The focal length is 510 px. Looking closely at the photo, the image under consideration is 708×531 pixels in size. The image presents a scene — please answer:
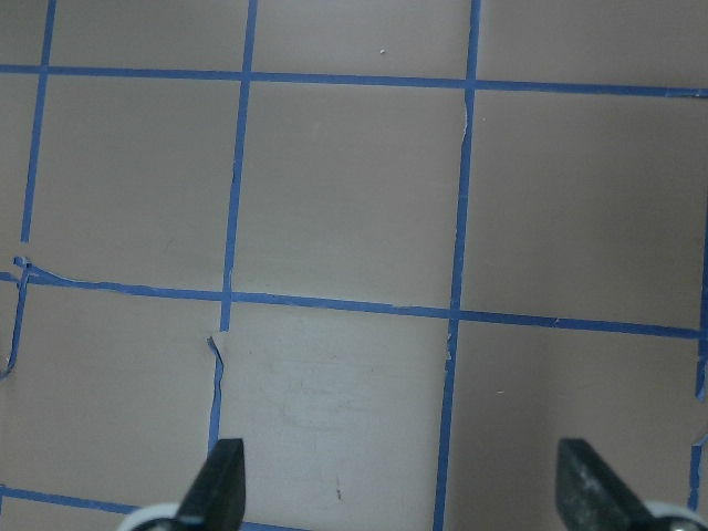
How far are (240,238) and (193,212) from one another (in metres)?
0.06

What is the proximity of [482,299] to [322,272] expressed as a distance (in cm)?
16.8

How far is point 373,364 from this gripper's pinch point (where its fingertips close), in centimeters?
37.4

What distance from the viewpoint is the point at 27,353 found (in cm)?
57.1

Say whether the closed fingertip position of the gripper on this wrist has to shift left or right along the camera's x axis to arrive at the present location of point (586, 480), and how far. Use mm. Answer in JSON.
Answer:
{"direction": "right", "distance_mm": 45}

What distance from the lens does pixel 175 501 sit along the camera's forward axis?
0.55m

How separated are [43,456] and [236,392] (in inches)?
9.12

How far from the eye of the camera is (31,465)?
564mm

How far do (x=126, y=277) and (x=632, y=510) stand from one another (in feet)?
1.81

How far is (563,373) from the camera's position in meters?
0.51

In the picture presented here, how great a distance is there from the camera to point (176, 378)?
21.73 inches

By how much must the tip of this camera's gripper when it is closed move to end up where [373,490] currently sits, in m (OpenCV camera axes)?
(0.003, 0.174, 0.366)

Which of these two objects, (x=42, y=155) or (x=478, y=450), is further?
(x=42, y=155)

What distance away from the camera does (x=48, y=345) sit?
1.865 ft

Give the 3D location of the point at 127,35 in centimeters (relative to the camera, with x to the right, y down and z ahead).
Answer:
(-26.0, -25.8, 57.5)

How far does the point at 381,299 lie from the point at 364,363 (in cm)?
6.9

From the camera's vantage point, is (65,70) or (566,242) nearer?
(566,242)

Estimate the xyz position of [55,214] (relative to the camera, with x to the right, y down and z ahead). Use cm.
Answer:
(-34.1, -5.7, 57.4)

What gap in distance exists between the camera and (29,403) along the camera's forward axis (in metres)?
0.57

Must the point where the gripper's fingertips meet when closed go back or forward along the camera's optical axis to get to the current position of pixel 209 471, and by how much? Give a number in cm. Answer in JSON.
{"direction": "back", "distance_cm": 3.5}

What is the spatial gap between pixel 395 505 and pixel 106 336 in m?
0.36

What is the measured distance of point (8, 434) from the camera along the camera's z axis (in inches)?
22.39

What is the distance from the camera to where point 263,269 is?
548mm

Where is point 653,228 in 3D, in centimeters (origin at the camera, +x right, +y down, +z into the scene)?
(29.4, -3.6, 51.0)
